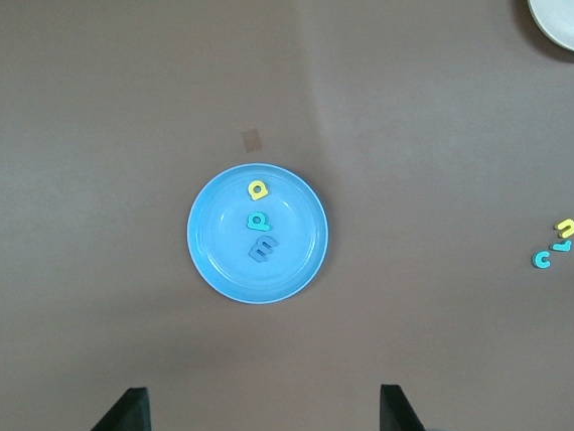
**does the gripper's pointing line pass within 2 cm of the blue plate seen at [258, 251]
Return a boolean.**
False

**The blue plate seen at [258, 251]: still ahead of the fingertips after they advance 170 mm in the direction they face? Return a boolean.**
True

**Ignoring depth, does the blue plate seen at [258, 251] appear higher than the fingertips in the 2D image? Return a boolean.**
True

